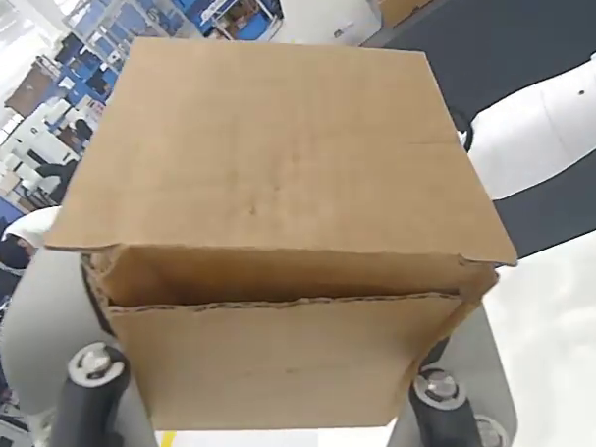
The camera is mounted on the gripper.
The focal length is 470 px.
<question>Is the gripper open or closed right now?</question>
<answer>It's open, with its two fingers spread wide apart.</answer>
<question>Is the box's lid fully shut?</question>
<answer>No, it's partly open</answer>
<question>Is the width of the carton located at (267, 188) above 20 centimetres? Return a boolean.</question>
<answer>False</answer>
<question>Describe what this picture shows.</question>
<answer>A brown cardboard box fills the middle of a tilted wrist-camera view, with dark gripper fingers at the lower left and right, a white robot arm on the right and a cluttered workspace with blue and white equipment behind.</answer>
